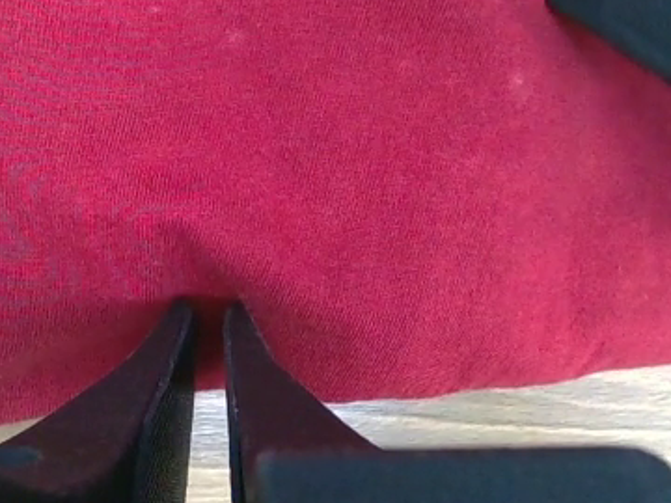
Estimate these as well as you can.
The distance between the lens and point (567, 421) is 8.0 inches.
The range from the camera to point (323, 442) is 3.2 inches.
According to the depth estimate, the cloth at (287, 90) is 5.6 inches from the camera.
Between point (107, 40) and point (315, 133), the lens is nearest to point (107, 40).
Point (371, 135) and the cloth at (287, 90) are 0.8 inches apart.
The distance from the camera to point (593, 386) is 8.0 inches.
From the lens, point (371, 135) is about 5.9 inches away.
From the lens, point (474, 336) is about 6.7 inches away.
